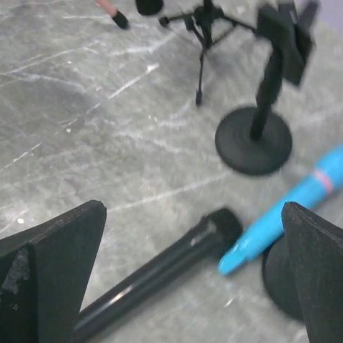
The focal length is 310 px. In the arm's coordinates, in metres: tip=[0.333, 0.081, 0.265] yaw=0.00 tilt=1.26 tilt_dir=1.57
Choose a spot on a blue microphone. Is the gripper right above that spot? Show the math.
Blue microphone: at (271, 224)
Where the gripper would land: (198, 260)
Gap right in the image ~ 0.087 m
Gap up in the image ~ 0.043 m
Image right, in the arm's axes = (cos(yaw), sin(yaw)) = (cos(0.00), sin(0.00)) = (1.000, 0.000)
Image up, in the arm's axes = (-sin(yaw), cos(yaw)) = (0.000, 1.000)
Move = gap right * image right + gap up * image up = 0.087 * (1.000, 0.000) + 0.043 * (0.000, 1.000) = (0.087, 0.043) m
Goal = tip + move = (0.333, 0.081) + (0.087, 0.043) = (0.420, 0.124) m
Distance to move = sqrt(0.087**2 + 0.043**2) = 0.097 m
Lined up (within 0.02 m)? 0.097 >= 0.02, so no
